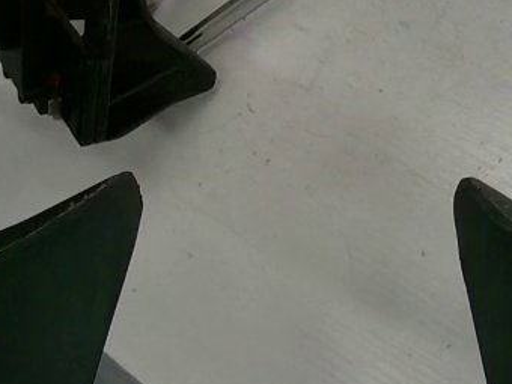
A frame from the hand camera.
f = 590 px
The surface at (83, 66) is 10 centimeters above the table.
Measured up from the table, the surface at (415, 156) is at 0 centimeters.
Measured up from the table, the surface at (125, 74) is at 7 centimeters.
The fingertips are 15 centimeters off the table.
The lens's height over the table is 29 centimeters.
